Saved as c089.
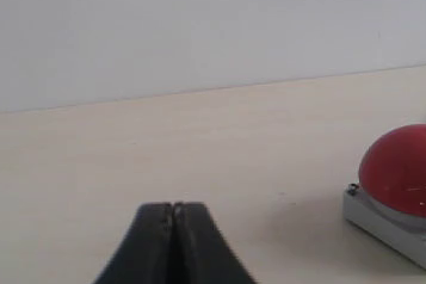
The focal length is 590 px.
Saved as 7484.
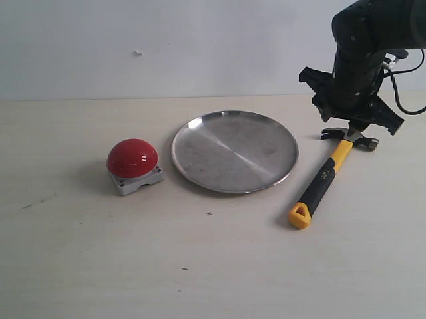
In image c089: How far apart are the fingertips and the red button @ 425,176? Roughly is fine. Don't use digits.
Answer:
Three hundred twenty-nine millimetres
